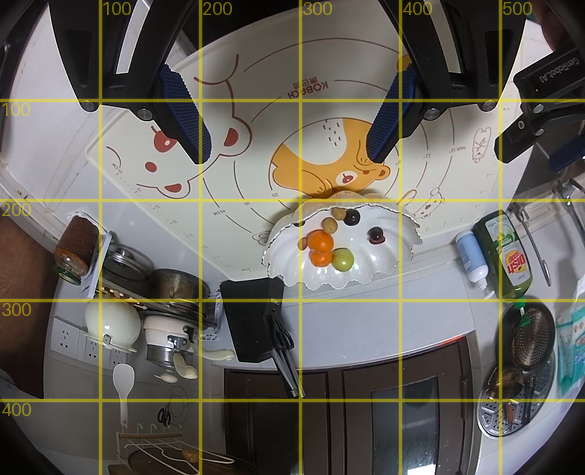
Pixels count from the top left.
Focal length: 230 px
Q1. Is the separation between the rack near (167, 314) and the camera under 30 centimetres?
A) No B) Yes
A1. A) No

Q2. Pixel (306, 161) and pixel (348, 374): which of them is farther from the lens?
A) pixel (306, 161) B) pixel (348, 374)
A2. B) pixel (348, 374)

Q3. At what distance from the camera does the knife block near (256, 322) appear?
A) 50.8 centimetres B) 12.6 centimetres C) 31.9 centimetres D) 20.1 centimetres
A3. A) 50.8 centimetres

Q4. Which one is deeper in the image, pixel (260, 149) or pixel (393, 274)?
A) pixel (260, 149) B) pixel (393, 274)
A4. B) pixel (393, 274)

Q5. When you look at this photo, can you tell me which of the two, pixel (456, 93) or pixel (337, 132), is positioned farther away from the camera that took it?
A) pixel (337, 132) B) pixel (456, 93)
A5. A) pixel (337, 132)

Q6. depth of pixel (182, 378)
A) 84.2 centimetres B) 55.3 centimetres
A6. B) 55.3 centimetres

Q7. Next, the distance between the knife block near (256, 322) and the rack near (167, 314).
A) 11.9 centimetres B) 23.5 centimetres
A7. B) 23.5 centimetres

